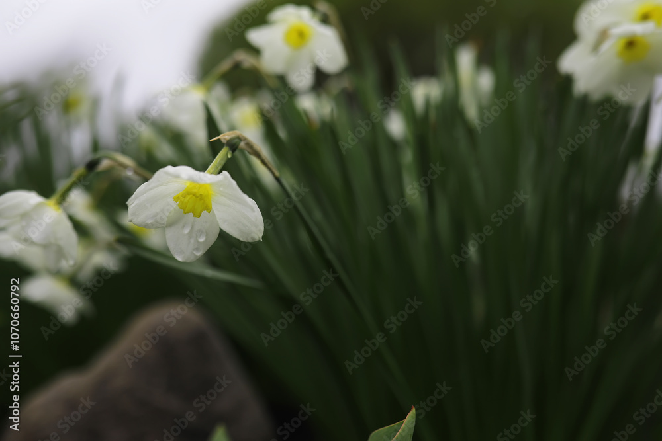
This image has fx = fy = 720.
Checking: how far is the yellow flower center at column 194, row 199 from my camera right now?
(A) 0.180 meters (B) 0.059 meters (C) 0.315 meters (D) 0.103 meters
(C) 0.315 meters
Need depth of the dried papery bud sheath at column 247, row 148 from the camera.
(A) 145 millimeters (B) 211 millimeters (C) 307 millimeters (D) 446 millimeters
(C) 307 millimeters
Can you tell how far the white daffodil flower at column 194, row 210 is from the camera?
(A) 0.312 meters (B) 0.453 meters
(A) 0.312 meters
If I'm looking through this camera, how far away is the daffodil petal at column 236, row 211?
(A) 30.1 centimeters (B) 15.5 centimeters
(A) 30.1 centimeters
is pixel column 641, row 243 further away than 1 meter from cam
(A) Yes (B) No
(B) No
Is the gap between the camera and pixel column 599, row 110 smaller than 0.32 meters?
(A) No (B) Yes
(A) No
